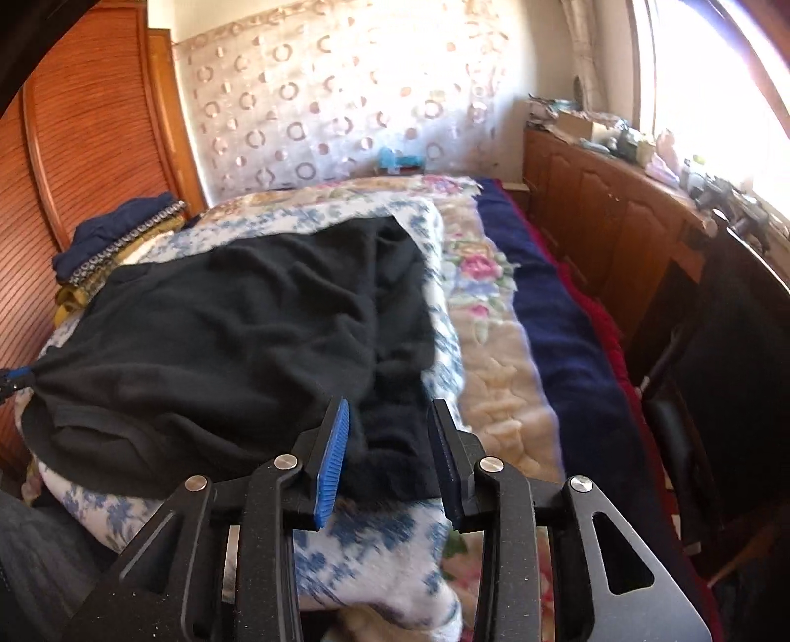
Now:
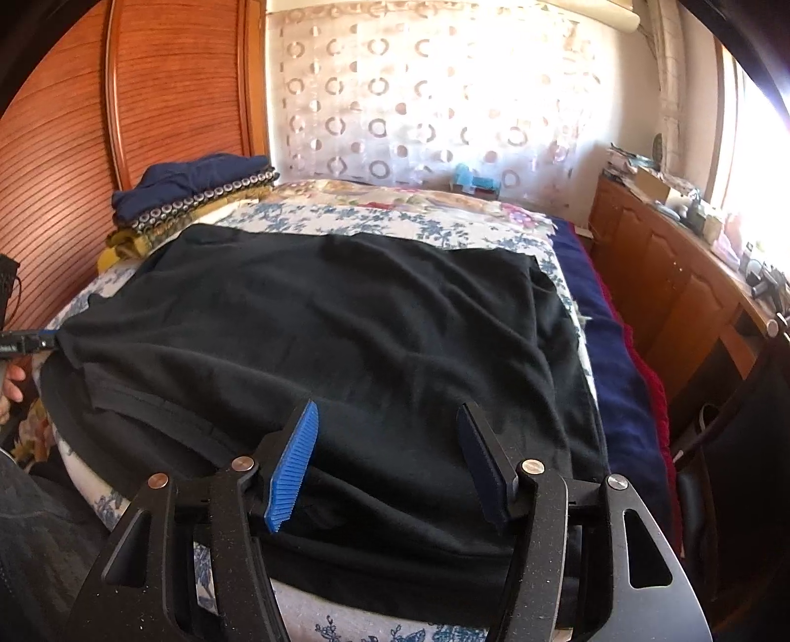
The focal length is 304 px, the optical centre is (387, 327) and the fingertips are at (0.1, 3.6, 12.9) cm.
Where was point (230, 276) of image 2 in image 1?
[138, 303]
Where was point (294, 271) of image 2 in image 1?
[184, 287]
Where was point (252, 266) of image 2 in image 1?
[154, 291]
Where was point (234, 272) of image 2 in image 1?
[140, 299]
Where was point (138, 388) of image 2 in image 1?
[83, 404]
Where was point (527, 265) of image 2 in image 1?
[376, 225]
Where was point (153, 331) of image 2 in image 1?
[89, 359]
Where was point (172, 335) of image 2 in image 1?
[101, 359]
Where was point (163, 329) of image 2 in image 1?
[95, 355]
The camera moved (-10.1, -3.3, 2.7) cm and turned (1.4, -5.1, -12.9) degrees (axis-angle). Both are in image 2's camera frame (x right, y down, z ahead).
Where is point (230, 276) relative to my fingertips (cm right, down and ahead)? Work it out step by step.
Same point in image 1: (138, 303)
Lens distortion: too large to triangulate
Estimated depth ≈ 27.3 cm
Right of the camera ≈ -15.6 cm
Down from the camera ≈ -5.1 cm
Offset = (right, down, depth) - fingertips = (-15.6, -5.1, 27.3) - (0.1, 3.6, 12.9) = (-15.7, -8.7, 14.4) cm
If I closed now, would that point be between the fingertips? no
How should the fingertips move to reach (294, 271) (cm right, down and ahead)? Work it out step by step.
Same point in image 1: (184, 287)
Lens distortion: too large to triangulate
Estimated depth ≈ 28.6 cm
Right of the camera ≈ -9.1 cm
Down from the camera ≈ -5.5 cm
Offset = (right, down, depth) - fingertips = (-9.1, -5.5, 28.6) - (0.1, 3.6, 12.9) = (-9.2, -9.1, 15.7) cm
If I closed now, would that point be between the fingertips? no
